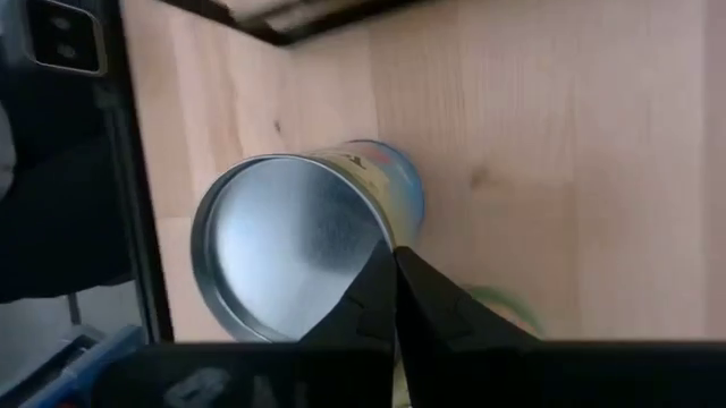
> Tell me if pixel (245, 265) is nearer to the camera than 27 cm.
Yes.
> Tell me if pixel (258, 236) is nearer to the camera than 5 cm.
No.
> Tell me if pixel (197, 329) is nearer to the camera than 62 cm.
Yes.
